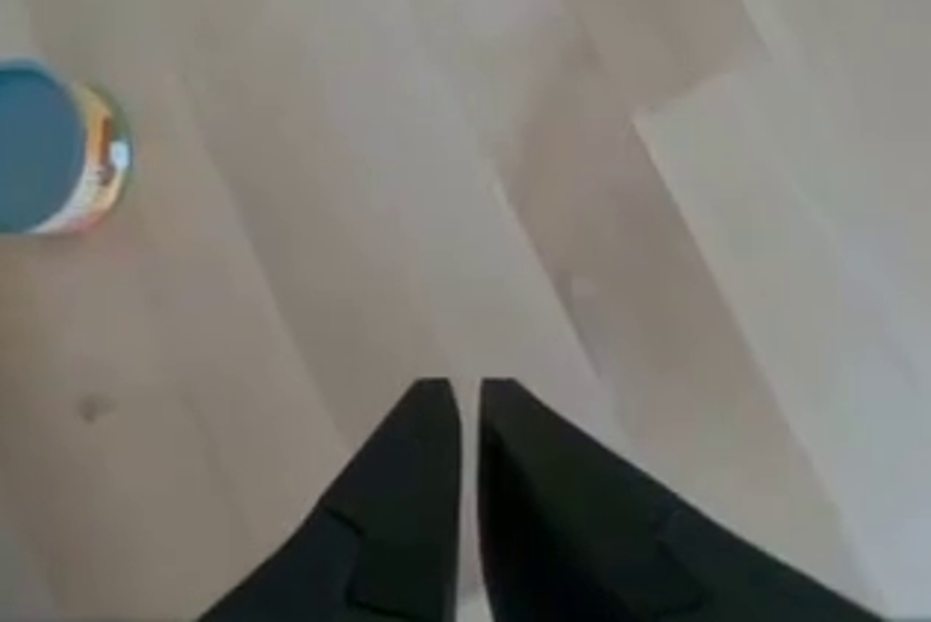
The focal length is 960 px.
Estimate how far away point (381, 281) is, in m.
0.347
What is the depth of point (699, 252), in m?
0.315
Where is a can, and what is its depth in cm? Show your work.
Location: (33, 137)
Edges: (35, 66), (35, 231)
Apparent span = 231 - 66 = 165 px
Actual span ≈ 6.1 cm
Distance = focal length * actual span / apparent span = 960 * 6.1 / 165 = 35.5 cm
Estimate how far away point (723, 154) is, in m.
0.313
